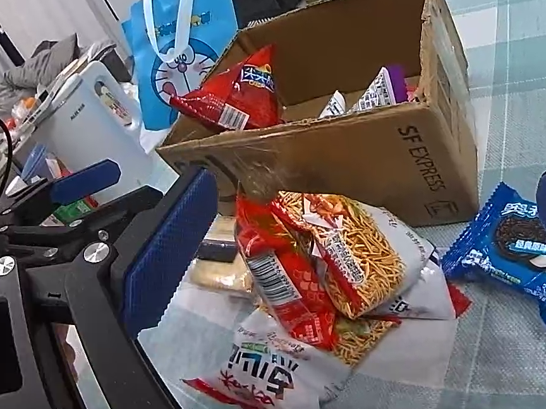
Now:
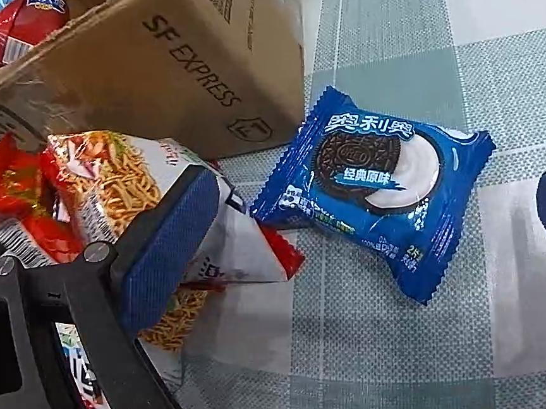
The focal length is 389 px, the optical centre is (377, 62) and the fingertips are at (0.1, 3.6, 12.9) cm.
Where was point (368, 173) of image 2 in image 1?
[533, 244]
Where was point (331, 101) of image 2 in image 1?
[504, 193]
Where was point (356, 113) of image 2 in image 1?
[525, 203]
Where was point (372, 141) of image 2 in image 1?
[537, 223]
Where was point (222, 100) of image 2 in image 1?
[432, 186]
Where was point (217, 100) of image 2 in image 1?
[428, 186]
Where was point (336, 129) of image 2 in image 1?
[511, 213]
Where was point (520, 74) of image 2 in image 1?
out of view
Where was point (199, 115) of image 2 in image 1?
[405, 194]
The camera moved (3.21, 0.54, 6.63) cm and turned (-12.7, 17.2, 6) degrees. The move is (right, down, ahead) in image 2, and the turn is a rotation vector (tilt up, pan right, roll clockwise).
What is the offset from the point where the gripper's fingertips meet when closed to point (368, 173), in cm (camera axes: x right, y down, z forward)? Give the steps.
Same point in image 1: (533, 244)
Lens distortion: too large to triangulate
Estimated depth: about 12.7 cm
Right of the camera = (x - centre x) * depth / focal length = (368 - 377) * 12.7 / 389 = -0.3 cm
Down from the camera = (y - centre y) * depth / focal length = (173 - 62) * 12.7 / 389 = 3.6 cm
From the fingertips = (right, down, depth) - fingertips = (-0.3, 3.6, 12.7) - (0.1, 3.6, 12.9) = (-0.4, 0.0, -0.2) cm
Is that point where the fingertips would close? yes
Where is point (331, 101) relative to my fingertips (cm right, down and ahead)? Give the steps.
Same point in image 1: (504, 193)
Lens distortion: too large to triangulate
Estimated depth: about 16.7 cm
Right of the camera = (x - centre x) * depth / focal length = (331 - 377) * 16.7 / 389 = -2.0 cm
Down from the camera = (y - centre y) * depth / focal length = (101 - 62) * 16.7 / 389 = 1.7 cm
From the fingertips = (right, down, depth) - fingertips = (-2.0, 1.7, 16.7) - (0.1, 3.6, 12.9) = (-2.1, -1.9, 3.8) cm
Is that point where the fingertips would close? no
